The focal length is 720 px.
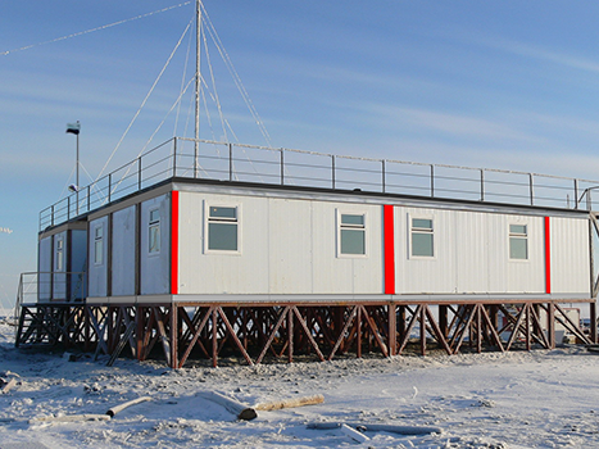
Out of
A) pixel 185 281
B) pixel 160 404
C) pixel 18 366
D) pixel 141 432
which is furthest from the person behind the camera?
pixel 18 366

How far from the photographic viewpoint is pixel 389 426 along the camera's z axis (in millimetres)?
10931

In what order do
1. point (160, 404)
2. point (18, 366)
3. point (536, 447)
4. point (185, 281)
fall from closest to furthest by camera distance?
point (536, 447) → point (160, 404) → point (185, 281) → point (18, 366)

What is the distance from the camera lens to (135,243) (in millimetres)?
21272

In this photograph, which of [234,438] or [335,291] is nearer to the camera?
[234,438]

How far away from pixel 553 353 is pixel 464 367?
6.52 metres

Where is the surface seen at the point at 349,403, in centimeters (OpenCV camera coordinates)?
(97, 347, 1386)

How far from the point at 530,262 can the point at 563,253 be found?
1.90 metres

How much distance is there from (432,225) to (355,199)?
120 inches

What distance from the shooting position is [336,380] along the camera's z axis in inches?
682

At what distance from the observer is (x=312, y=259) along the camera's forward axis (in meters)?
21.0

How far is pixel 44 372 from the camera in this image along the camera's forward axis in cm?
2106

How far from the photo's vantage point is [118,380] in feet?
57.2

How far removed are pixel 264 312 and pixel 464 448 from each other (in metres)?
16.3

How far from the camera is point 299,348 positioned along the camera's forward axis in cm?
2531

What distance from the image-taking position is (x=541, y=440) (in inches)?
400

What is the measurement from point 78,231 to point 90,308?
4.30m

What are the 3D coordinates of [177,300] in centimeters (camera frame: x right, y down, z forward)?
(-320, 201, 1894)

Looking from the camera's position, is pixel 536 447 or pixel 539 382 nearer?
pixel 536 447

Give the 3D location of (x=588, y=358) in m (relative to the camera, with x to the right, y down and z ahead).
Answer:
(9.31, 4.33, 22.81)

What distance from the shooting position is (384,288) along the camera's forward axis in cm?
2207

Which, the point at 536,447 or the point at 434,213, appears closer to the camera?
the point at 536,447

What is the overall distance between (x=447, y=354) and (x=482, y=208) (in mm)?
5133
